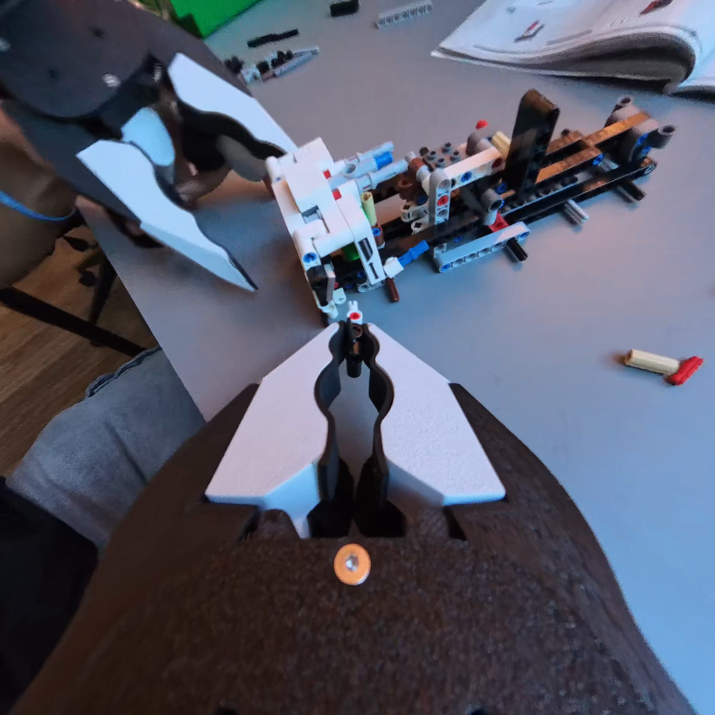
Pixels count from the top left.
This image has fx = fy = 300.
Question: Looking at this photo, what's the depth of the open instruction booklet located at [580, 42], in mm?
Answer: About 208 millimeters.

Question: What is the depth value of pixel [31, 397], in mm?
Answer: Somewhere near 1223 millimeters.

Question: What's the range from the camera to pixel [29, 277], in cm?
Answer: I'd estimate 151.1 centimeters.

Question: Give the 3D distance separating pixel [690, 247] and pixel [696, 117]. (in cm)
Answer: They're about 10.2 centimeters apart.

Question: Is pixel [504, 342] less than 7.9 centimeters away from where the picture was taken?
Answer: nope

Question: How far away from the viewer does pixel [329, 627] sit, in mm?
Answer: About 43 millimeters.

